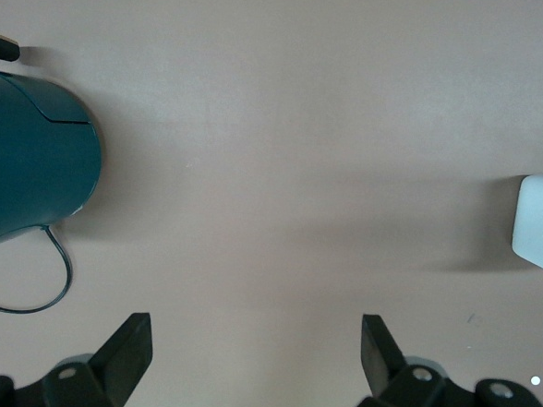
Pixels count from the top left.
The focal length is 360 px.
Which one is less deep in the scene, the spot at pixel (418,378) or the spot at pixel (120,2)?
spot at pixel (418,378)

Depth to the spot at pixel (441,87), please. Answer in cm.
56.8

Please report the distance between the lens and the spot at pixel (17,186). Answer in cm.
39.4

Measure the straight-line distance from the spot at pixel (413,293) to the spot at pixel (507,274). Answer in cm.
17.2

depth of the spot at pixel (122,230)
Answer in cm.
61.2

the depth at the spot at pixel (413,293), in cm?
63.2

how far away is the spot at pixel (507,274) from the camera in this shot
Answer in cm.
62.6

